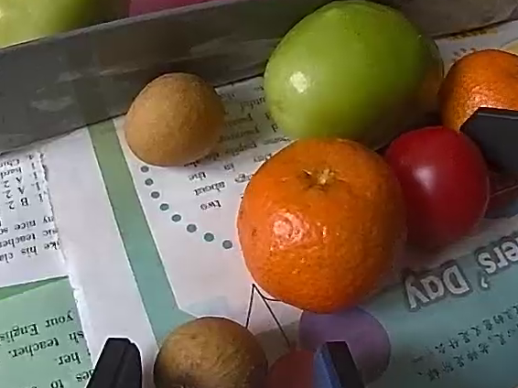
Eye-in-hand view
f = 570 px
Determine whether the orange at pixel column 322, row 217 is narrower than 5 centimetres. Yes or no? yes
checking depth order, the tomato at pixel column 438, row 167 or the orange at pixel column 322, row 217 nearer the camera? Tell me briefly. The closer one is the orange.
